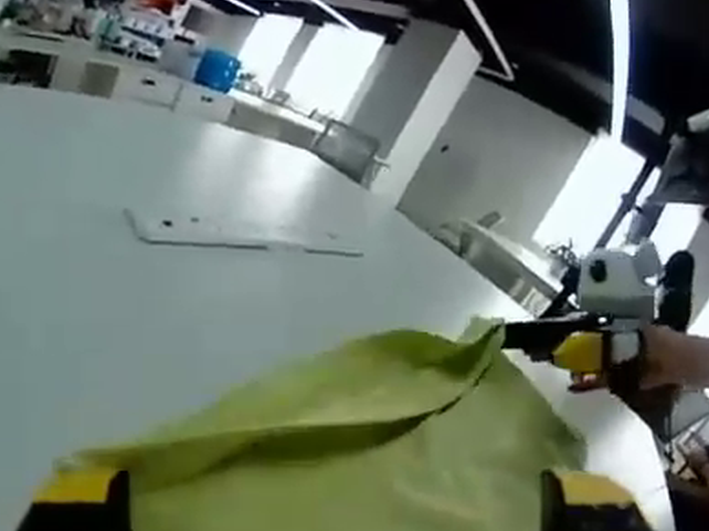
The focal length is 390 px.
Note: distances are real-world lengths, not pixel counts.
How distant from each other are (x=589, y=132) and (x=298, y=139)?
145.53 inches

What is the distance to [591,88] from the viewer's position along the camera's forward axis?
3.452 meters

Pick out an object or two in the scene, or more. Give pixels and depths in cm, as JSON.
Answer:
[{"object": "yellow-green garment", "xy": [355, 528], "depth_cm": 13.8}]

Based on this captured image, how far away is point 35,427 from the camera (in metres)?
0.101

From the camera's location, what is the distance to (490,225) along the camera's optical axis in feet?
10.577

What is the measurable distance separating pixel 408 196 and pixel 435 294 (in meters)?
4.969

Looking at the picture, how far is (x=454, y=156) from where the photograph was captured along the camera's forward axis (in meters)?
5.020

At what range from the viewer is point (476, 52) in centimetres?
416.5

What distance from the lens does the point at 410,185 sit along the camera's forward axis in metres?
5.296

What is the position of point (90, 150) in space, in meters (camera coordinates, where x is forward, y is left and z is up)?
(0.357, 0.302, 0.146)

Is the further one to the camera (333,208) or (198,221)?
(333,208)

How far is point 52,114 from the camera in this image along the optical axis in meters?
0.407

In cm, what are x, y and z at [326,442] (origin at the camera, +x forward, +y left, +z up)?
(17.2, 1.3, -8.6)

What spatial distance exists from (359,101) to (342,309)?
5.158 m

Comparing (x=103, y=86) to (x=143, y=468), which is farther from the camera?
(x=103, y=86)

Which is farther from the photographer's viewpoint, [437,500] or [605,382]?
[605,382]

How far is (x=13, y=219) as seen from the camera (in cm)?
19.0

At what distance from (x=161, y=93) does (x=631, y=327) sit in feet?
7.471
